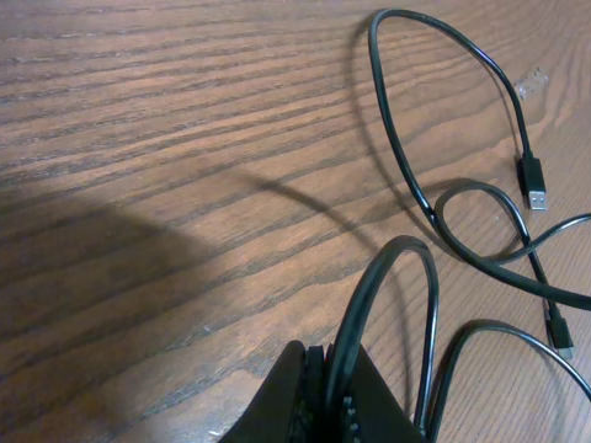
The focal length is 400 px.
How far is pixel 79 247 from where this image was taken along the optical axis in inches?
4.71

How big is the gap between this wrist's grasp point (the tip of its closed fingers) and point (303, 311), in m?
0.058

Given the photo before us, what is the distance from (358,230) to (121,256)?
0.322ft

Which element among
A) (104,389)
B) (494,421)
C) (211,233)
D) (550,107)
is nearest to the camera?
(104,389)

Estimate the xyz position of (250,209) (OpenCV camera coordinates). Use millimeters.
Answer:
(-17, -4, 153)

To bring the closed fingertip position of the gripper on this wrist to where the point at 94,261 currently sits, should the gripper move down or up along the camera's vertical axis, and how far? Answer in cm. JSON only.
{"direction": "up", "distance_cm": 2.2}

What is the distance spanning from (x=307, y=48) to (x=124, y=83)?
0.091 m

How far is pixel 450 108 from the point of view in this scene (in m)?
0.252

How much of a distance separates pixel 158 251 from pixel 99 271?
0.018 metres

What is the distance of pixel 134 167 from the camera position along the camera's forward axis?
0.440 ft

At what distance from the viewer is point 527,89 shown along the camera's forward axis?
0.331 m

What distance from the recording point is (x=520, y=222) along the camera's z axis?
9.95 inches

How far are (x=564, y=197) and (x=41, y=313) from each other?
0.357m

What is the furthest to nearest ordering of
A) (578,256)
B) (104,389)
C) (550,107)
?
(550,107) → (578,256) → (104,389)

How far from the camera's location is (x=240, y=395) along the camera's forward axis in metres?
0.132

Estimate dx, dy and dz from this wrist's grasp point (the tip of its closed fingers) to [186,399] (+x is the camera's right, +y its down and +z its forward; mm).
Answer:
(-39, 20, 28)

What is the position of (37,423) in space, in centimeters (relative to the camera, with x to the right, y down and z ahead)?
(-6.4, 5.0, 10.4)

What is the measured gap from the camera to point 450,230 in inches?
7.82

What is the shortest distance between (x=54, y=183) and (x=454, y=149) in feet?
0.689

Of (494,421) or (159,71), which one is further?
(494,421)

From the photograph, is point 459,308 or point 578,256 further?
point 578,256

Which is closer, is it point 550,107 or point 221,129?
point 221,129

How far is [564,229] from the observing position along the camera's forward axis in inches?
11.72

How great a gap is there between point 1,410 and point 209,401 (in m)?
0.052

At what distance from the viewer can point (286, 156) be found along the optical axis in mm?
169

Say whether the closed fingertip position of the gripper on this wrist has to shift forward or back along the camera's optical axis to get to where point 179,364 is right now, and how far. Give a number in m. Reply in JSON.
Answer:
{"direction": "forward", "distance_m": 0.030}

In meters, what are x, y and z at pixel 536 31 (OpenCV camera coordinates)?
(0.243, -0.192, 0.383)
